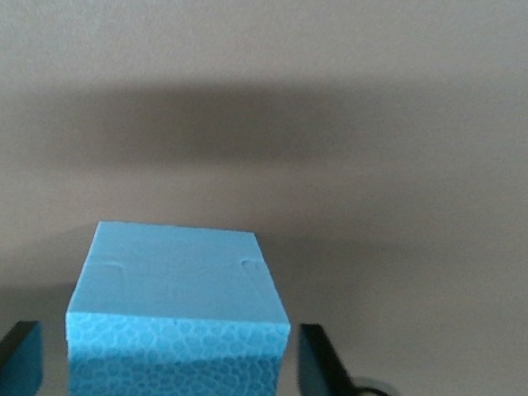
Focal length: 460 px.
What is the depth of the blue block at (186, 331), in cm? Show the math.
Real size ≈ 5.9 cm
Endpoints: (67, 331), (288, 331)
Apparent size = 288 − 67 = 221 px
Distance from the camera = focal length × real size ÷ apparent size = 460 × 5.9 ÷ 221 = 12.3 cm
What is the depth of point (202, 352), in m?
0.126
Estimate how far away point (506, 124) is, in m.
0.177
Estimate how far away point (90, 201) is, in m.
0.172
